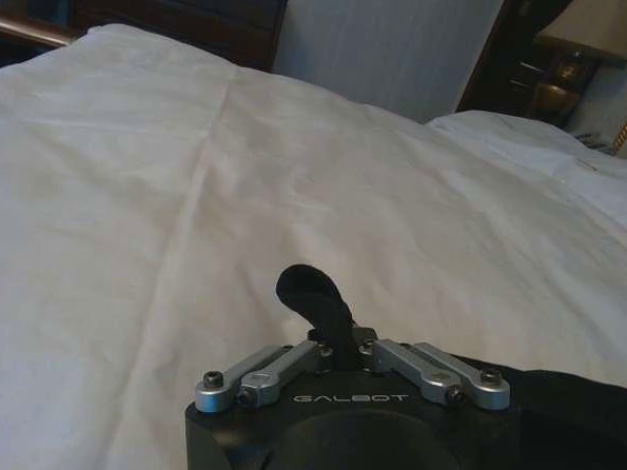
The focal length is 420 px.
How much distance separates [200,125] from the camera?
20.27 inches

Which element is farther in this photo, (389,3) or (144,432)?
(389,3)

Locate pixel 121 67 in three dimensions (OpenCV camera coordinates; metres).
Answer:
(-0.325, -0.284, 0.708)

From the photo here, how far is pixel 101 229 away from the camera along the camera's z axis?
0.266m

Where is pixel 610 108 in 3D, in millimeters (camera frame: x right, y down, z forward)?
(1463, -625, 2031)

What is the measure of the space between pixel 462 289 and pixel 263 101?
0.562 metres

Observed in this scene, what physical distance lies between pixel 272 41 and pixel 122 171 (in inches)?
93.63

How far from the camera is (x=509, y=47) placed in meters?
3.036

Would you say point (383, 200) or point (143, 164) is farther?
point (383, 200)

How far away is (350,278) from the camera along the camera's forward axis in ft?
1.057

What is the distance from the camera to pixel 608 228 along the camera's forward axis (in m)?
0.713

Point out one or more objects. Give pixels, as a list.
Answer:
- black cloth [316,296]

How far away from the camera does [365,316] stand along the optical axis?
0.290 m

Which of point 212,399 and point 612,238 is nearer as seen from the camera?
point 212,399

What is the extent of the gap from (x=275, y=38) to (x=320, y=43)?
60.9 cm

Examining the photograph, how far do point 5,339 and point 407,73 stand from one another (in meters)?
3.365

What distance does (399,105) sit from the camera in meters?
3.283

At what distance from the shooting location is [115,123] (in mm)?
466
